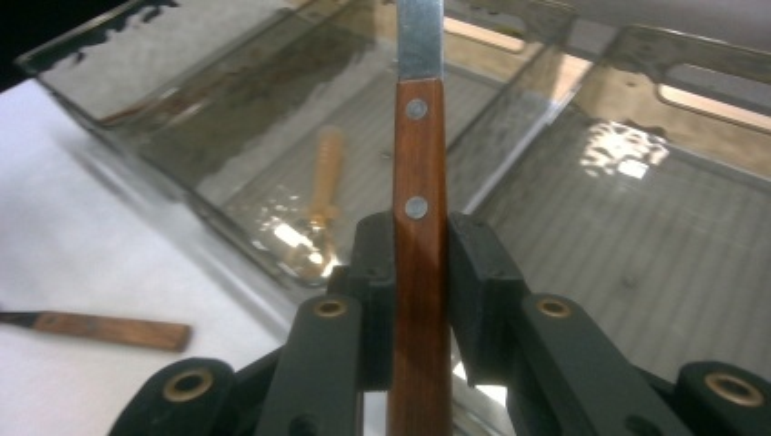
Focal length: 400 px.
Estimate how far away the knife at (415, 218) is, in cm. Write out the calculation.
Real size: about 1.1 cm
Edge pixels: (393, 218), (444, 218)
Size in the image = 444 - 393 = 51 px
Depth = focal length * real size / size in the image = 400 * 1.1 / 51 = 8.6 cm
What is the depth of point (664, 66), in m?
0.258
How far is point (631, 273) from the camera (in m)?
0.233
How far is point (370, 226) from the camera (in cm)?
9.0
